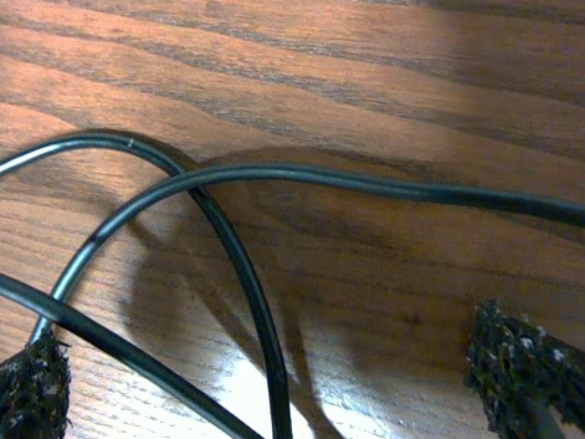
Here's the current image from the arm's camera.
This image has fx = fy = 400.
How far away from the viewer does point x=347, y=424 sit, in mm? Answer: Around 108 mm.
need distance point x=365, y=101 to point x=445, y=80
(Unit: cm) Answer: Roughly 2.0 cm in a straight line.
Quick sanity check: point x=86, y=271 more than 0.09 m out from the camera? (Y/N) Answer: Y.
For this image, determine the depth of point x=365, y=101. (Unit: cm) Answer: I'd estimate 10.6 cm.
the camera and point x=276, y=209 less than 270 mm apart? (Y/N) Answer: Y.
